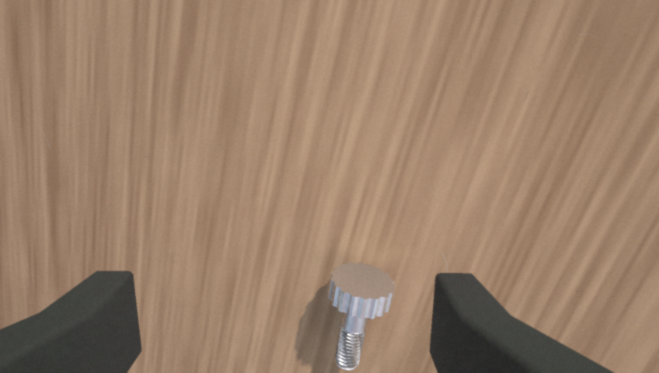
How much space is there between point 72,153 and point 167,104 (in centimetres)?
5.2

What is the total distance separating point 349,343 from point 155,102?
0.119 meters

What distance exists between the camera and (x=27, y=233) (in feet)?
0.669

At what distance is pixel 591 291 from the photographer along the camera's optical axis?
0.156 metres

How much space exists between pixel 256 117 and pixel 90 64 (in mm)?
70

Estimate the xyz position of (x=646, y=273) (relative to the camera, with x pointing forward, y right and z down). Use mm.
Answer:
(150, 110, 30)

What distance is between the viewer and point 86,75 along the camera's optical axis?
0.559 feet

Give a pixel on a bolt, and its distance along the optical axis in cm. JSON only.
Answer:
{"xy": [359, 300], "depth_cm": 15.0}

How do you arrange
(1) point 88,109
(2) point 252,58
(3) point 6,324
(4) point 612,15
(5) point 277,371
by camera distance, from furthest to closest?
(3) point 6,324
(5) point 277,371
(1) point 88,109
(2) point 252,58
(4) point 612,15

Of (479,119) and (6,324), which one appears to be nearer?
(479,119)

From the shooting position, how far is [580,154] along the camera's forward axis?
0.142 metres

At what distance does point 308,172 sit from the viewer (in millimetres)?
164

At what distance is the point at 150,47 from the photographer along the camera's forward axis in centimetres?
16.1

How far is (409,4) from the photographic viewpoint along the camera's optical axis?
13.8cm

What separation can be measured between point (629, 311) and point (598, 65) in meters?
0.089

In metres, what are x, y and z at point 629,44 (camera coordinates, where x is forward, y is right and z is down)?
(0.129, 0.089, -0.042)

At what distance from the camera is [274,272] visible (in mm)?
182

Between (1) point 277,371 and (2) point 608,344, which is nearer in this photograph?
(2) point 608,344
